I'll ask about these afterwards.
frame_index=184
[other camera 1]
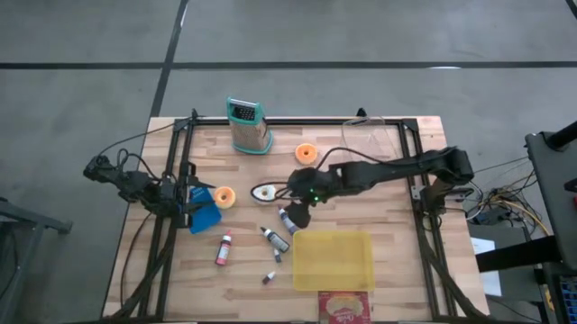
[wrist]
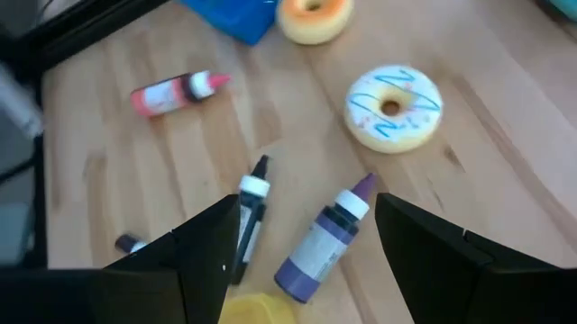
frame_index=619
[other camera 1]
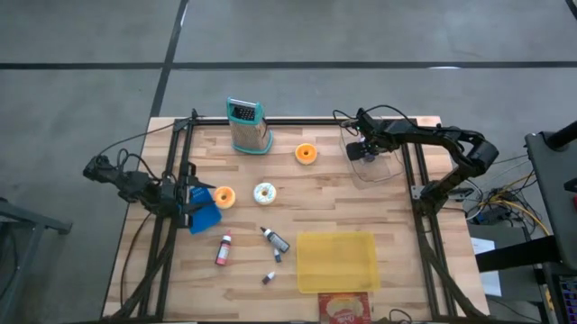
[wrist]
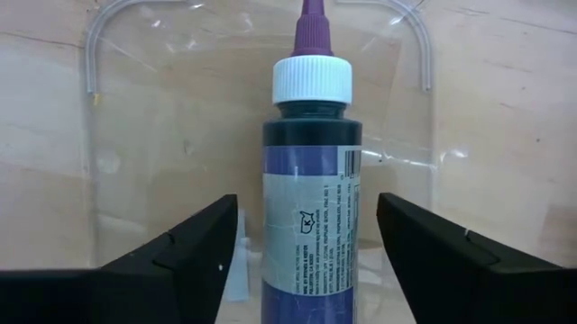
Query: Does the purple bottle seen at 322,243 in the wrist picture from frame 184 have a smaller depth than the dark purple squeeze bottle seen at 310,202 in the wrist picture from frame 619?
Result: no
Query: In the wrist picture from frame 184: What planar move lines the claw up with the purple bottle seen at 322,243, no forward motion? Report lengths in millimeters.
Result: right: 18 mm and down: 87 mm
